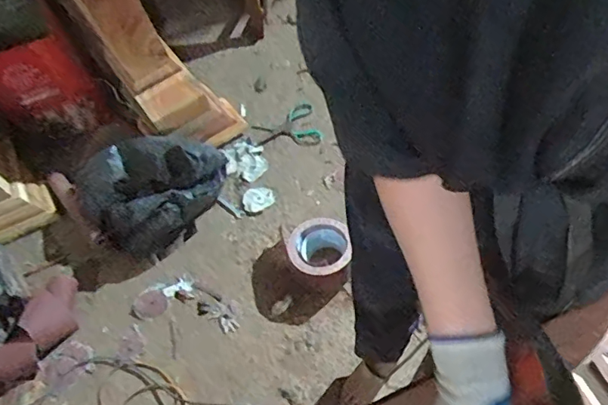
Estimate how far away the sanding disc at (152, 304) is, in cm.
129.3
